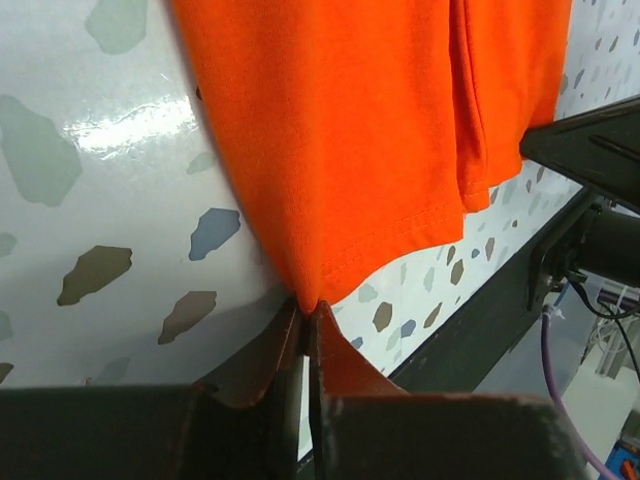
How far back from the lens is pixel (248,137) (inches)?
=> 4.2 in
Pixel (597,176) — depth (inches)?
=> 8.3 in
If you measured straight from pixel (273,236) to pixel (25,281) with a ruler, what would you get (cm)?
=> 6.2 cm
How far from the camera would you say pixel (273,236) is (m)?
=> 0.124 m
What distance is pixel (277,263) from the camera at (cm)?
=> 13.2 cm
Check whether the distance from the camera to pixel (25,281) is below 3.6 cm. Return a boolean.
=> false
